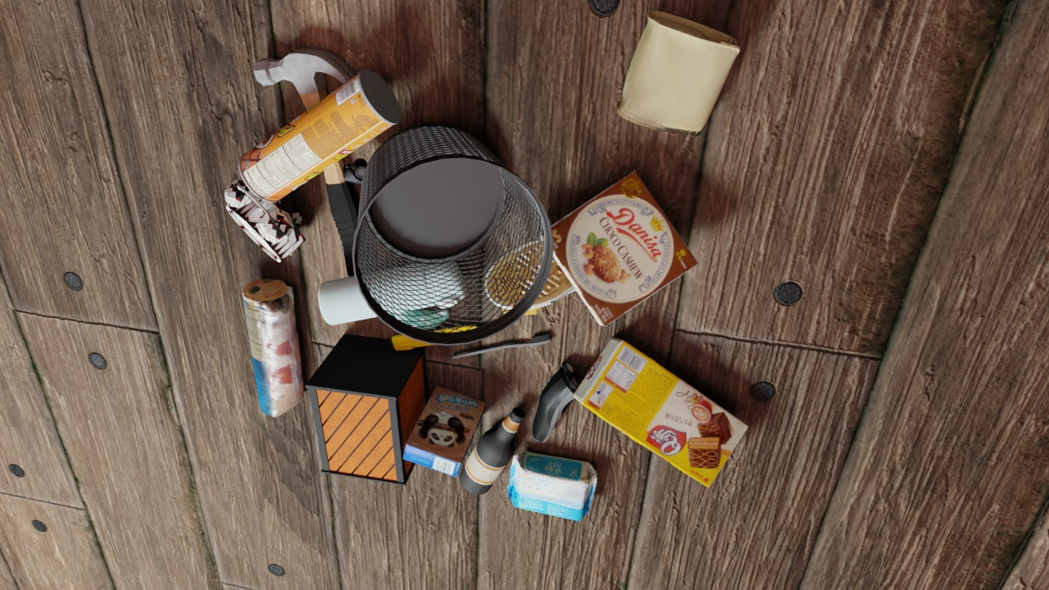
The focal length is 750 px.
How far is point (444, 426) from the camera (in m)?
1.152
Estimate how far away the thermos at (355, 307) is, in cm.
108.4
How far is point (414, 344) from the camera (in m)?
1.145
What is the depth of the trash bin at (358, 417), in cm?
118.6
